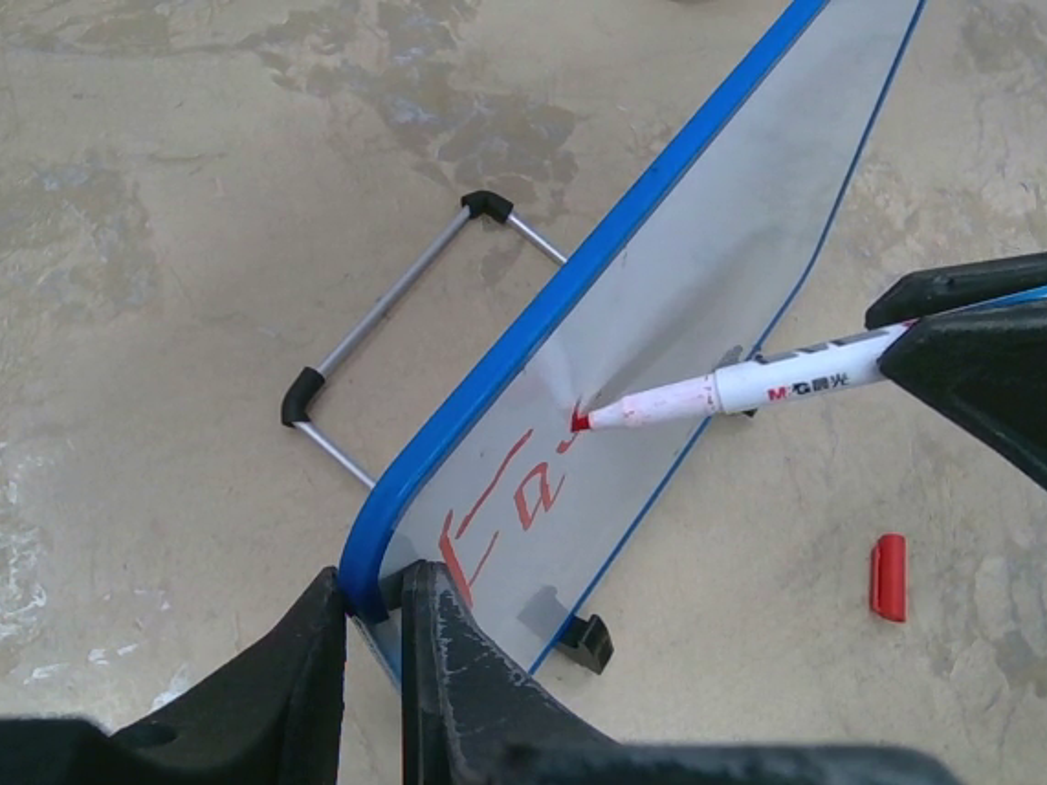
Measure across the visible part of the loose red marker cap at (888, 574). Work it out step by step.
Actual size: about 4.3 cm
Endpoints: (888, 532), (888, 620)
Apparent size = 620 - 532 = 88 px
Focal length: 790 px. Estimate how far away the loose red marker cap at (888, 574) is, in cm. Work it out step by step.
Depth = focal length * actual size / apparent size = 790 * 4.3 / 88 = 38.6 cm
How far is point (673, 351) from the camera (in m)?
0.220
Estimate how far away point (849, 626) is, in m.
0.371
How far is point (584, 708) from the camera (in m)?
0.330
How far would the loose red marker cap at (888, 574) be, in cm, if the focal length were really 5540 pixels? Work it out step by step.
Depth = focal length * actual size / apparent size = 5540 * 4.3 / 88 = 270.7 cm
